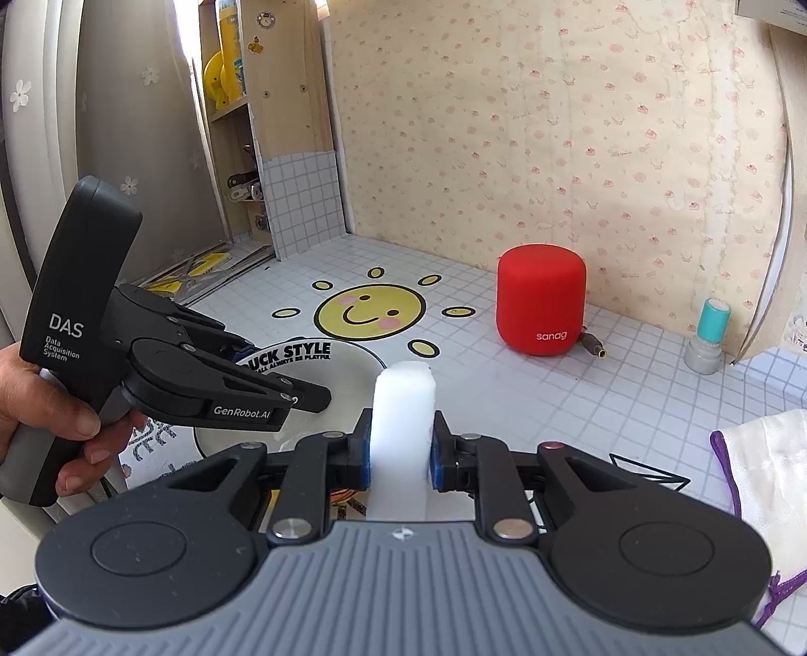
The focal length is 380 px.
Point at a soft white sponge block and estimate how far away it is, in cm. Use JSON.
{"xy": [402, 424], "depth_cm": 10.5}
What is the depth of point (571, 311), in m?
0.284
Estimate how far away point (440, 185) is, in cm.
46.0
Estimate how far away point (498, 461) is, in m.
0.081
